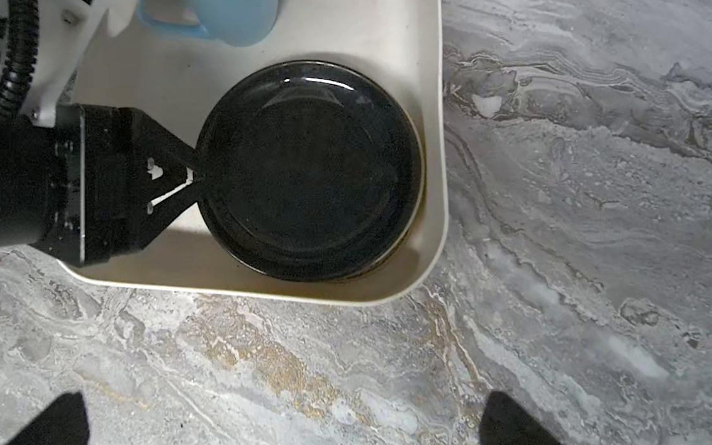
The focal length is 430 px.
In camera coordinates, the black plate located at 310,170 has a depth of 30 cm.
The surface at 522,116 sits 34 cm from the camera.
The camera's distance to the plastic bin located at 353,21 is greater than its distance to the surface at 332,272 by 8 cm.
The distance from the camera to the surface at 431,355 is 31 cm.
Looking at the surface at 203,198 and the surface at 104,174, the camera sits closer to the surface at 104,174.
